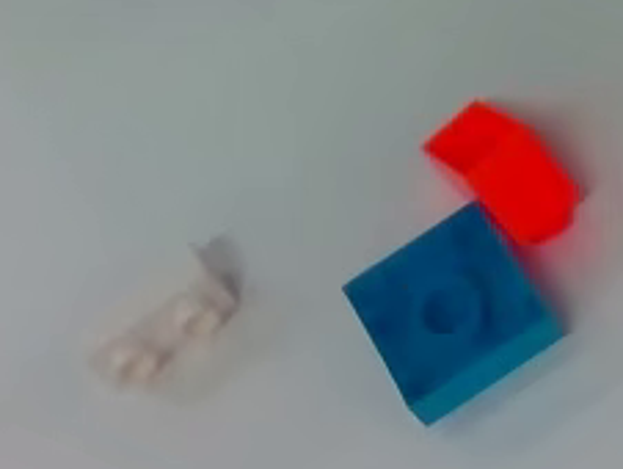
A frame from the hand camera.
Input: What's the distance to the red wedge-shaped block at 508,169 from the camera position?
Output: 32.7 cm
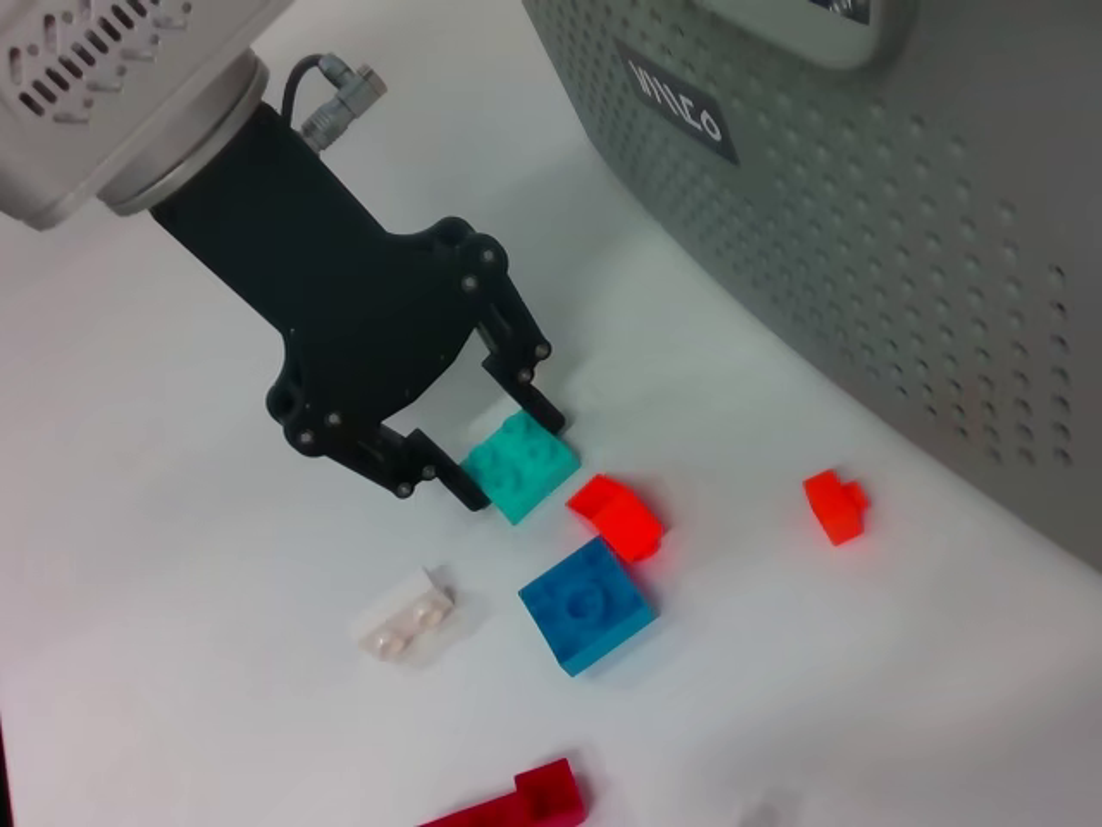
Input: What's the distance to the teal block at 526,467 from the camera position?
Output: 36.0 cm
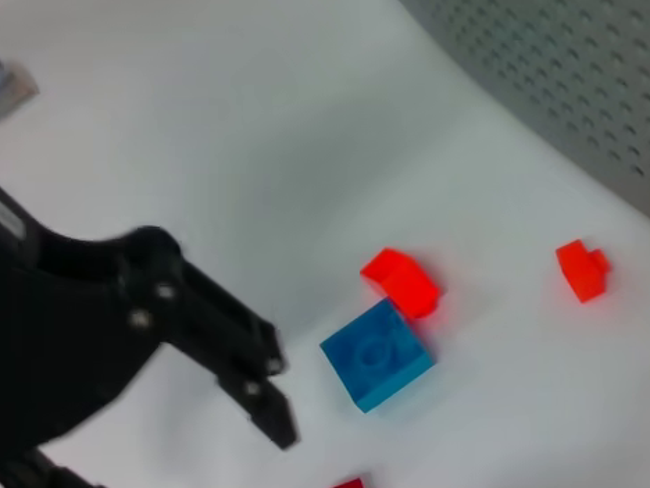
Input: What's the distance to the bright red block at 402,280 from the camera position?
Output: 31.9 cm
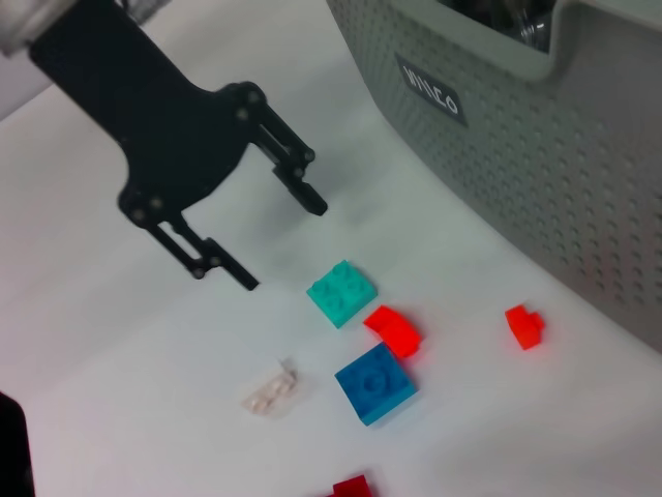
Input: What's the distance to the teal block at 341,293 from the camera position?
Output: 36.9 cm
